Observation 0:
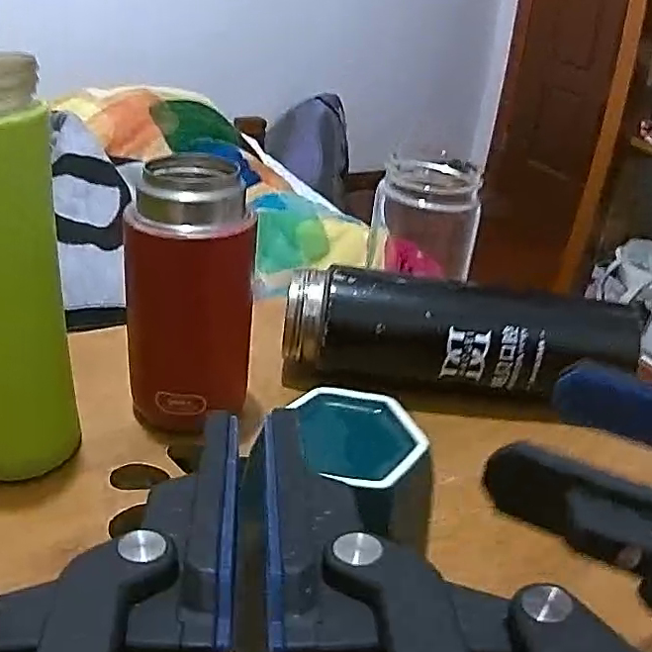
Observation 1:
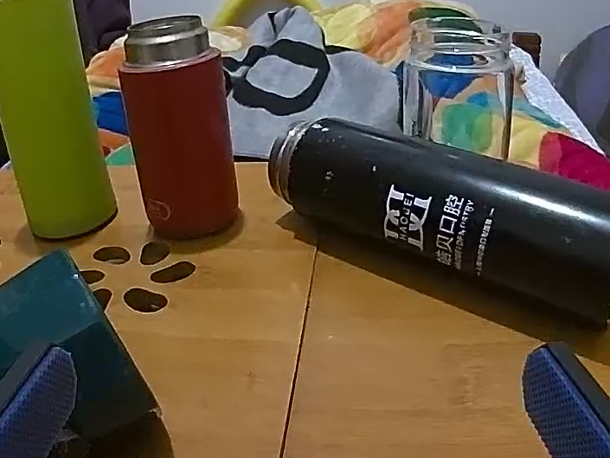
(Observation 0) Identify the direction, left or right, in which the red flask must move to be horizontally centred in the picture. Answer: Right
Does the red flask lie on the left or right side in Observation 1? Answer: Left
